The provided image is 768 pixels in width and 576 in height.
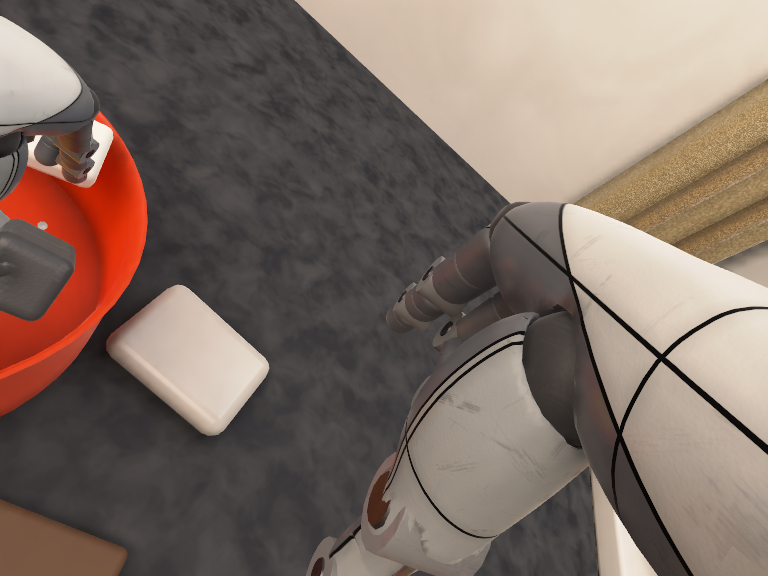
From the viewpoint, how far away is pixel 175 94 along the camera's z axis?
758 mm

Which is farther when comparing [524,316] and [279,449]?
[279,449]

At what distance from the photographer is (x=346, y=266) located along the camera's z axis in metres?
0.828

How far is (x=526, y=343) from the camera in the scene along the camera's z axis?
0.291ft

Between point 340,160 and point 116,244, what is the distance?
1.734 ft

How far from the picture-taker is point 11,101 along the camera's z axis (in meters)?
0.181

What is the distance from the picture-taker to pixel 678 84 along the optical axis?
4.341 ft

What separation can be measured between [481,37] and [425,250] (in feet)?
2.397

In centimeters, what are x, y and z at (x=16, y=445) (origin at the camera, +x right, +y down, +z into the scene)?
(-33.4, 14.3, 44.0)

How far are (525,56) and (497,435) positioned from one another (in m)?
1.487

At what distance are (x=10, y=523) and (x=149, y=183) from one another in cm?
42.1

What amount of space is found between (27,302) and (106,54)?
755mm

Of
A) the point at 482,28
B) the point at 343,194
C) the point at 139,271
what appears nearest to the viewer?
the point at 139,271

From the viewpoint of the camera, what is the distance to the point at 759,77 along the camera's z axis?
127.1 centimetres

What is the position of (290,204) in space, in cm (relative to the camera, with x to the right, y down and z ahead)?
(-15.6, -13.9, 81.0)

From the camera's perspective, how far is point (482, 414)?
85 mm

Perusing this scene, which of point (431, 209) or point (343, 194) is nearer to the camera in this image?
point (343, 194)

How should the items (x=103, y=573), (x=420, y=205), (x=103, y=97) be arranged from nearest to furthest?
(x=103, y=573) → (x=103, y=97) → (x=420, y=205)

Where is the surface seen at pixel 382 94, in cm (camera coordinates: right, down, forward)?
(-0.4, -47.6, 119.4)

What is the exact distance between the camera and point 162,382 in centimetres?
51.6

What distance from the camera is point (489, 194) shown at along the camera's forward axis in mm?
1323

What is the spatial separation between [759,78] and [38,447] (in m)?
1.693

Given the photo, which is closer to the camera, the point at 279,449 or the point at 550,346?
the point at 550,346
